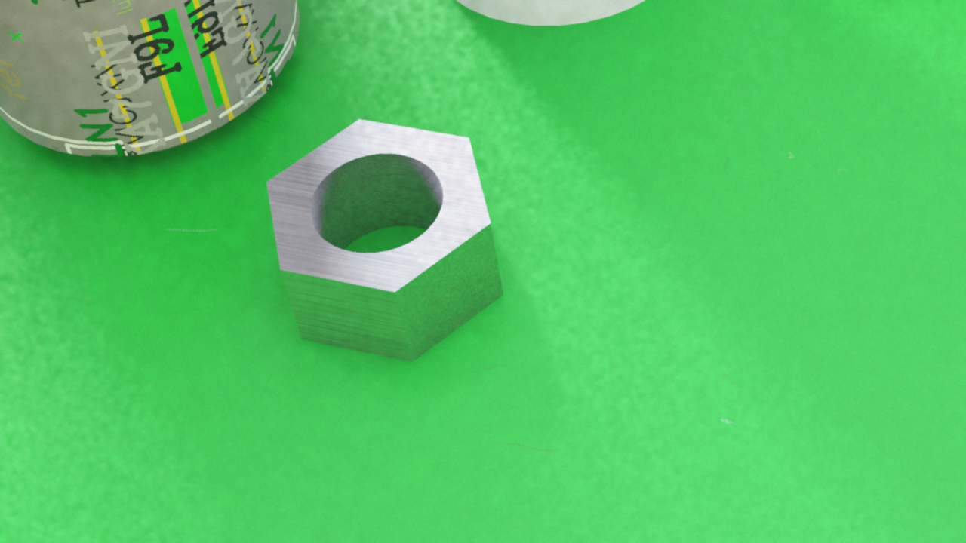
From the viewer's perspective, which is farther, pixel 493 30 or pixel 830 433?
pixel 493 30

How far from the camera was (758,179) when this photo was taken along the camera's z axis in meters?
0.40

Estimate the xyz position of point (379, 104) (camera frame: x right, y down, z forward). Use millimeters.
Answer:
(-21, -34, 422)

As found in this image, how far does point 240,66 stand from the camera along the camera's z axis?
0.41m

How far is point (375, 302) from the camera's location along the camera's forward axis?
366 mm

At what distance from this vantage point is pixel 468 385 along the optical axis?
0.37 meters

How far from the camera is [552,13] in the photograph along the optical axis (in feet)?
1.41

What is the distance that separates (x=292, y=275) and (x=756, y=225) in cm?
8.8

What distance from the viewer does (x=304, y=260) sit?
0.37 m

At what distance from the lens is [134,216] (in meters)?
0.41

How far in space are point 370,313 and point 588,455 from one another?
4.7 cm

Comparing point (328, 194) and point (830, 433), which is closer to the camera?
point (830, 433)

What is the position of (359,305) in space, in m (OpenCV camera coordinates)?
(-0.022, 0.006, 0.369)

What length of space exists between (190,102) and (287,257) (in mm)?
53

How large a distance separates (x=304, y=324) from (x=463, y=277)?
0.102ft

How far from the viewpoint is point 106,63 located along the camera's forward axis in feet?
1.29

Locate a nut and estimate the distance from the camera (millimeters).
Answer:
[369, 199], 393 millimeters

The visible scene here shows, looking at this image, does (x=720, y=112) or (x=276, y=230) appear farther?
(x=720, y=112)
